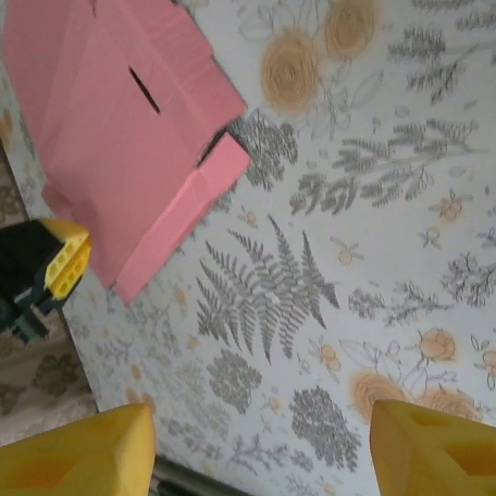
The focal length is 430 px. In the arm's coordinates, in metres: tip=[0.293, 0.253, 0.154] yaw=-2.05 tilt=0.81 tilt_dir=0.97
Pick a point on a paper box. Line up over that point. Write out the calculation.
Paper box: pixel (127, 98)
Going straight down, the gripper lands at: (489, 261)
Error right in the image ~ -0.241 m
Error up in the image ~ 0.071 m
Image right, in the arm's axes = (cos(yaw), sin(yaw)) = (cos(-2.05), sin(-2.05)) = (-0.461, -0.887)
Image up, in the arm's axes = (-sin(yaw), cos(yaw)) = (0.887, -0.461)
Move = error right * image right + error up * image up = -0.241 * (-0.461, -0.887) + 0.071 * (0.887, -0.461) = (0.174, 0.181) m
New position = tip + move = (0.293, 0.253) + (0.174, 0.181) = (0.467, 0.434) m
Distance to move = sqrt(0.174**2 + 0.181**2) = 0.251 m
Lined up already (within 0.02 m)? 0.251 >= 0.02, so no
